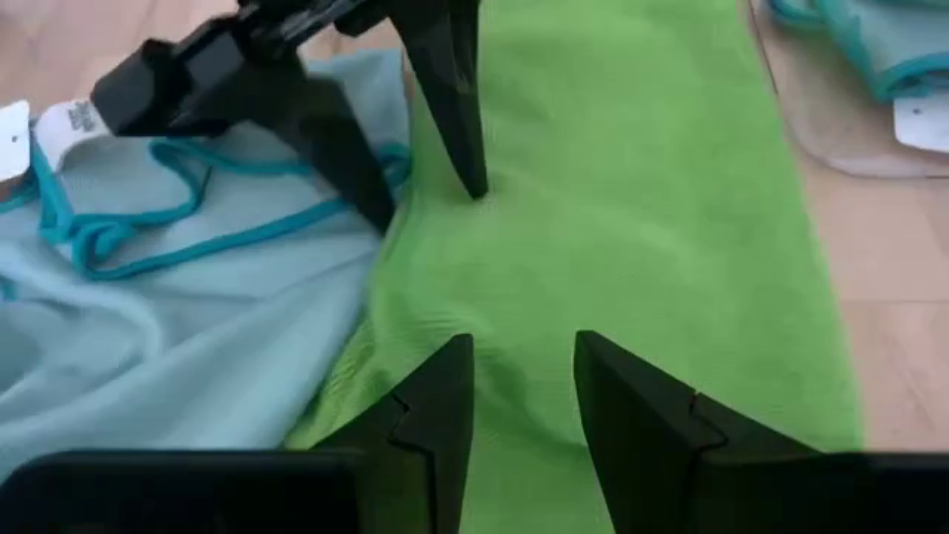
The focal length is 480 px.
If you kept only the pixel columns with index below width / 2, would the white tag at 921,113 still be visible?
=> No
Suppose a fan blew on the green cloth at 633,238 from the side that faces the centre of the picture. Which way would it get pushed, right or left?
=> Right
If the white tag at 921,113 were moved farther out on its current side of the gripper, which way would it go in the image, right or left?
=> Right
